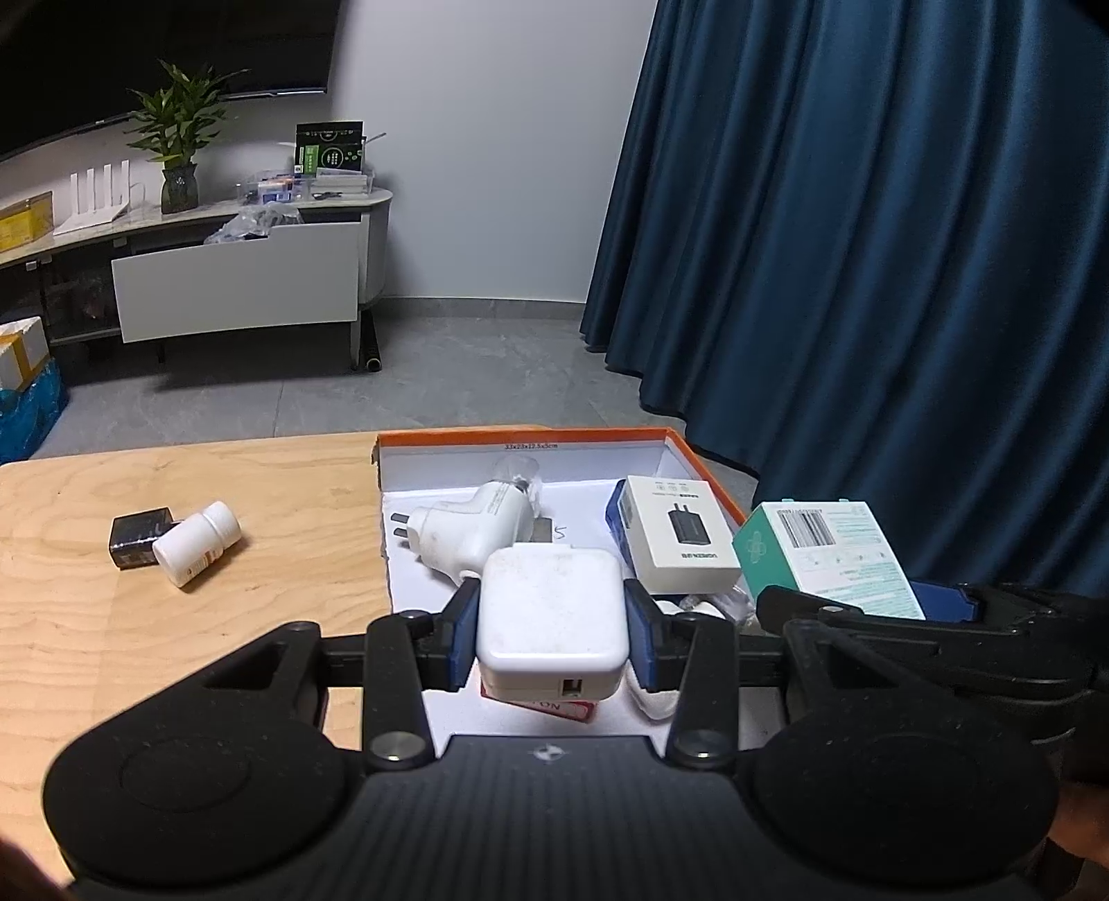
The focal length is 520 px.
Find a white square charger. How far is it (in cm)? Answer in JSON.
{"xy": [552, 621], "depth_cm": 12.8}
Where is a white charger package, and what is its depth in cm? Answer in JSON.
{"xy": [676, 531], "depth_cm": 28.6}
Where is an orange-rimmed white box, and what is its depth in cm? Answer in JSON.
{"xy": [527, 439], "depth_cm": 36.6}
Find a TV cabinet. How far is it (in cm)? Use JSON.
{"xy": [236, 285], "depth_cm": 89.3}
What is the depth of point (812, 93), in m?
0.70
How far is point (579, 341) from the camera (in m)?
1.64
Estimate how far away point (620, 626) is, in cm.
12.7
